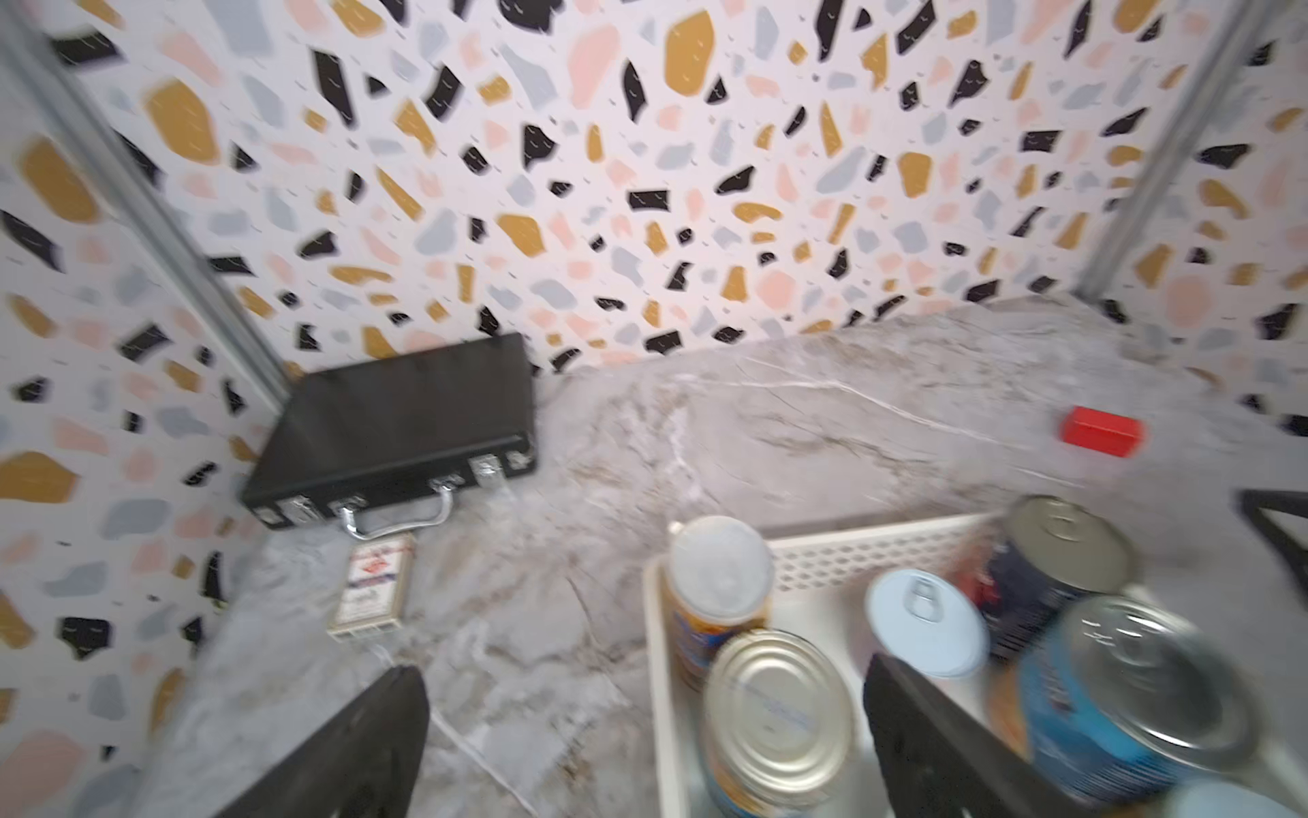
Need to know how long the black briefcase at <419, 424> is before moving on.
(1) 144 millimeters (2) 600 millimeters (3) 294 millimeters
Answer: 3
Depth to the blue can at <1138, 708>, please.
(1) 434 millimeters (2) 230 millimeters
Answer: 2
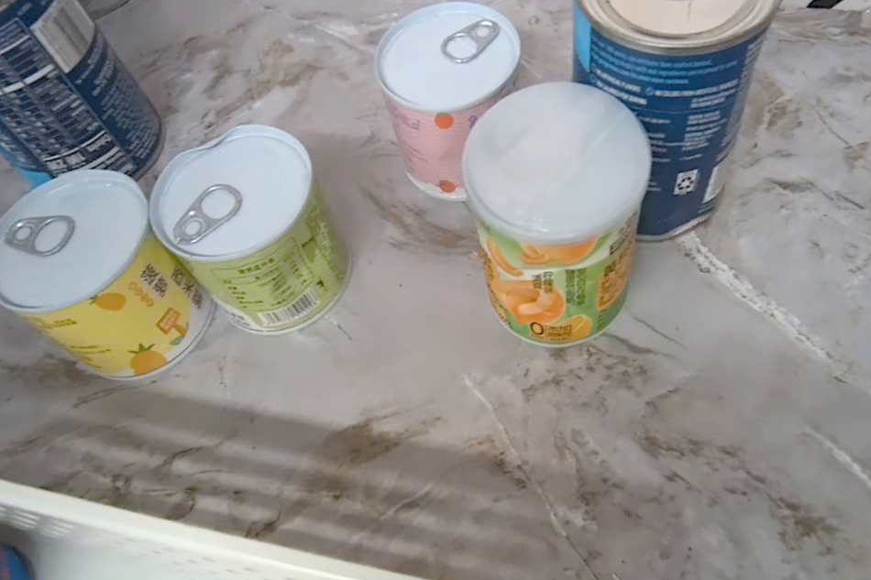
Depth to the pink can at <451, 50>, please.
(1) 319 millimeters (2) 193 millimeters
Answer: 1
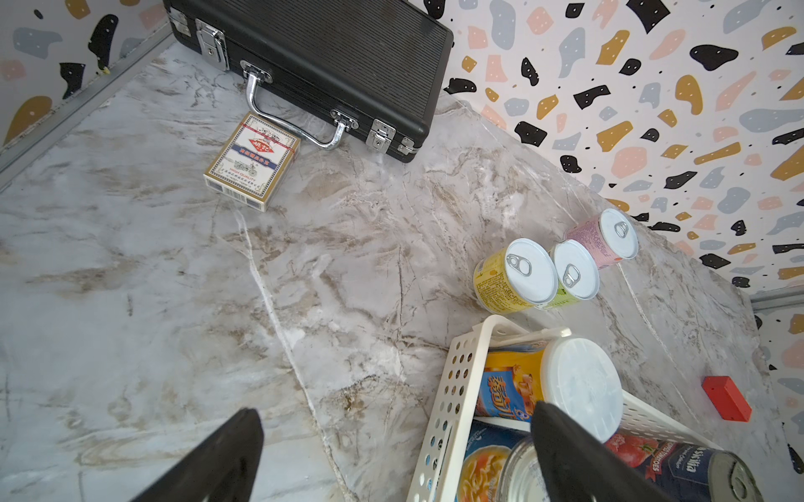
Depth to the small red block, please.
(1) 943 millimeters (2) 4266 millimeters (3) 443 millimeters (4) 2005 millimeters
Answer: 3
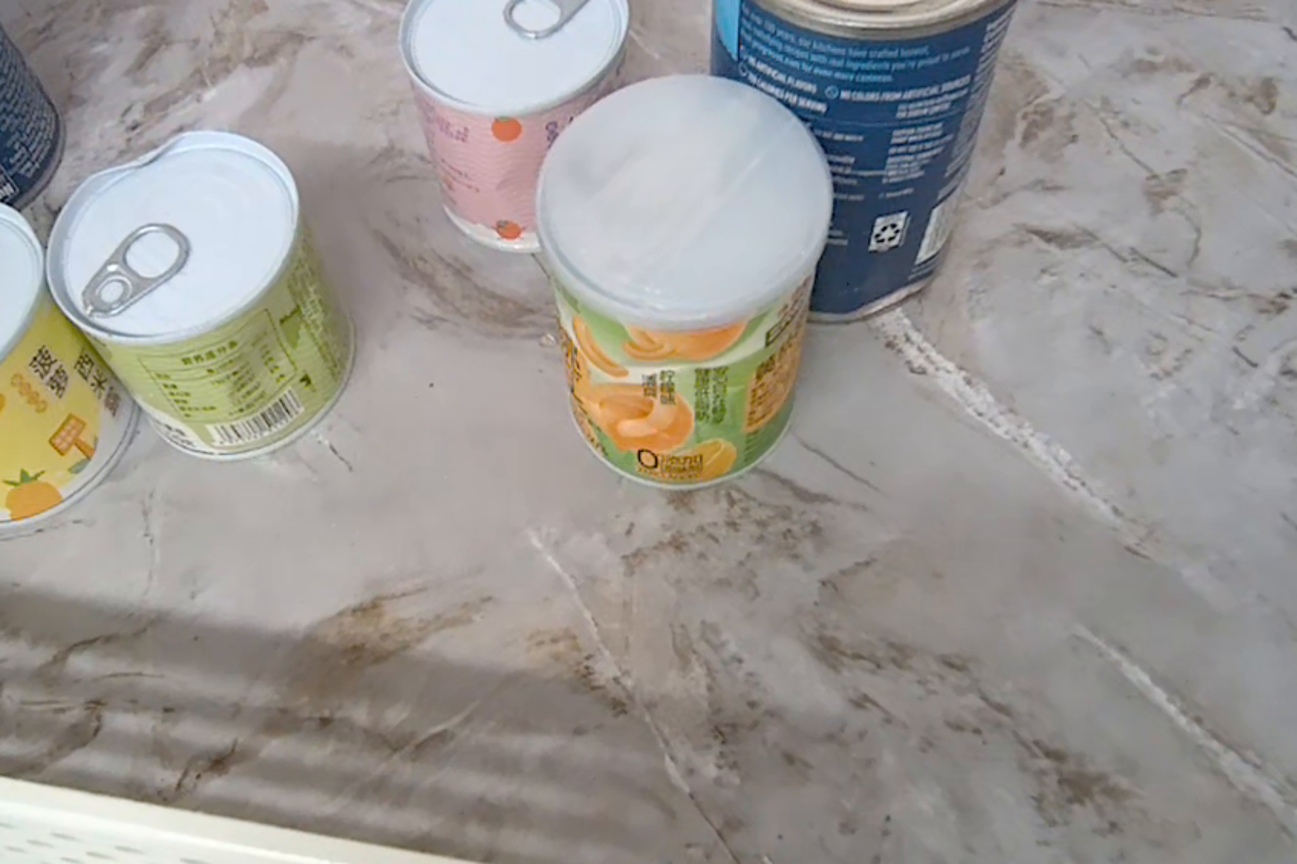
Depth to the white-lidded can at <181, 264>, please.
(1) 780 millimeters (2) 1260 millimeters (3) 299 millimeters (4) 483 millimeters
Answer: 3
